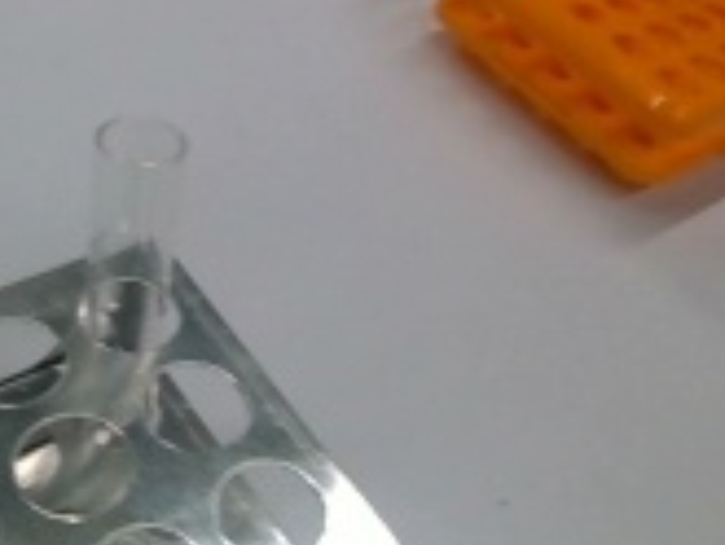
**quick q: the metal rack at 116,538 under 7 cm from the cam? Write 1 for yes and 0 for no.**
0

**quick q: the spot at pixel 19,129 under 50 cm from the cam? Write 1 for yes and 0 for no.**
1

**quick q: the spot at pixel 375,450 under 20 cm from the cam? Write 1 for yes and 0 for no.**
0

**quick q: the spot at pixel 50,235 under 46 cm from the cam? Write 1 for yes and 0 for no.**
1

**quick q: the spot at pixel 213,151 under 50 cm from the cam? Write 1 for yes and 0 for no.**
1

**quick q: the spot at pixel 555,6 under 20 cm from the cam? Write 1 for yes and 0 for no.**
0

